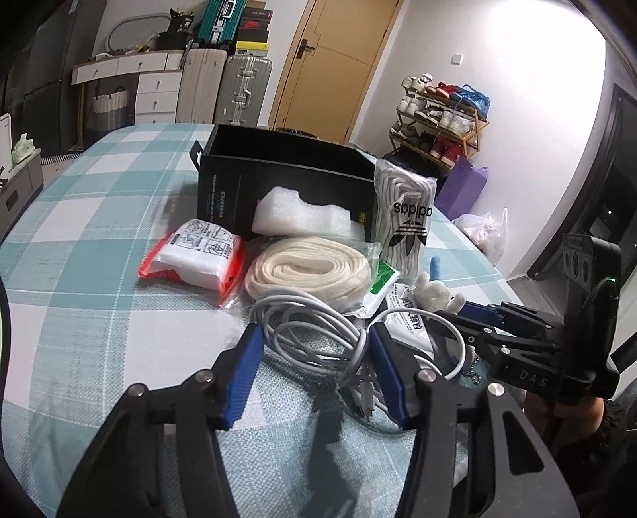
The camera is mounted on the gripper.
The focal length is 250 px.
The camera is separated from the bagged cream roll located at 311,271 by 15.5 cm.
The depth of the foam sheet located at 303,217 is 16.8 cm.
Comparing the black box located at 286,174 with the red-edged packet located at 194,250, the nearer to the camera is the red-edged packet.
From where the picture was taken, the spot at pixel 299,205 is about 16.8 cm away.
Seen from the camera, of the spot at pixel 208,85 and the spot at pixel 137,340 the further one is the spot at pixel 208,85.
